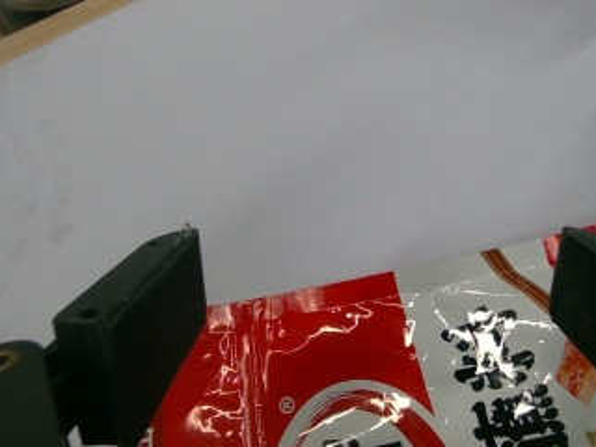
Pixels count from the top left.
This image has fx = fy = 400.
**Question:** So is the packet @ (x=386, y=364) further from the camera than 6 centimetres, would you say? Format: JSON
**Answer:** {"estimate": true}

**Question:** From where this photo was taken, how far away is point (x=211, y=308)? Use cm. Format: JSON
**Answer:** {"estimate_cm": 16.0}

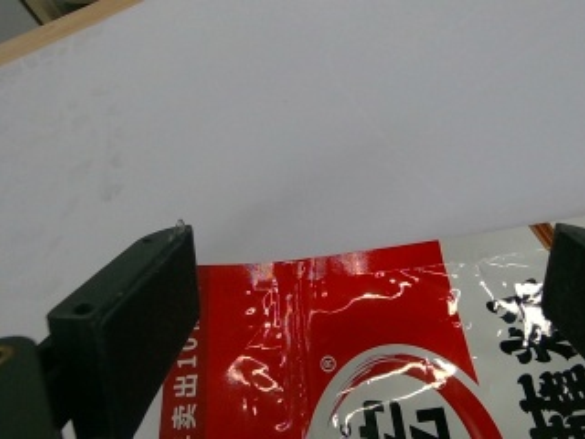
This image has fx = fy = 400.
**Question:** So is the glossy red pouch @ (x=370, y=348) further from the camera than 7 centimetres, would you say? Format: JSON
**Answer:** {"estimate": true}

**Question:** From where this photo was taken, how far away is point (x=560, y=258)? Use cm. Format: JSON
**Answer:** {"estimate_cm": 8.4}

